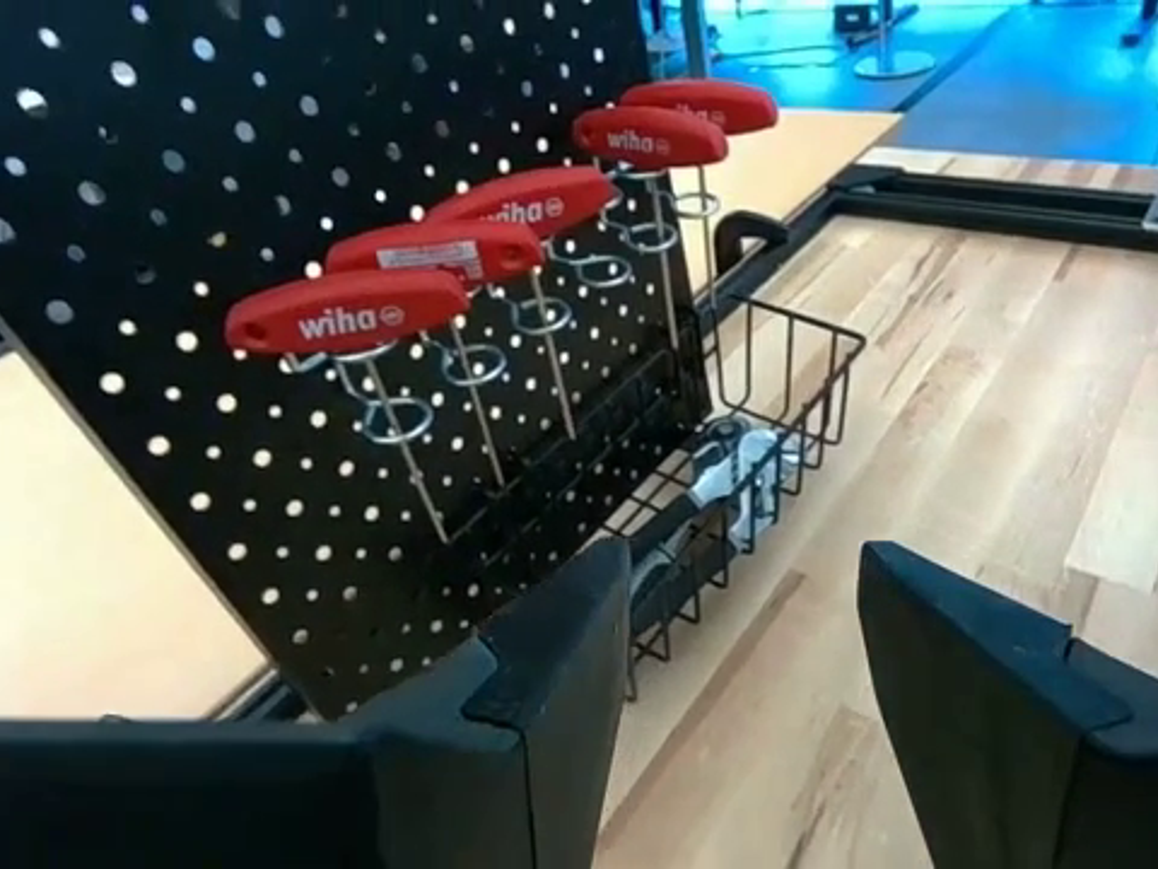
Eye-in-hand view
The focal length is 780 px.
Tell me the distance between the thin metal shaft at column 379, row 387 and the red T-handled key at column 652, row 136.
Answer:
Around 6.3 inches, point to point.
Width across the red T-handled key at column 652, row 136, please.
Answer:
It measures about 1.0 inches.
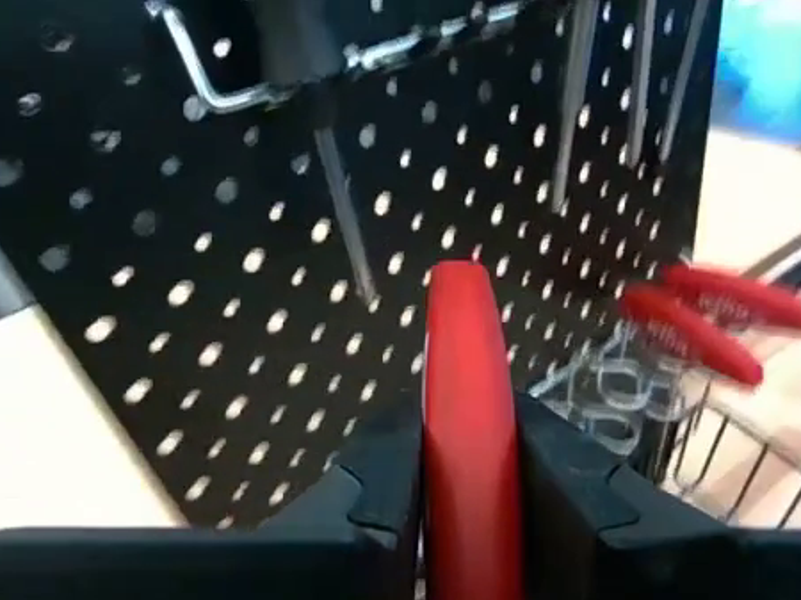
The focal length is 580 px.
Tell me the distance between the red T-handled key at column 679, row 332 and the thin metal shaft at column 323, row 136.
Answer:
Around 7.7 inches, point to point.
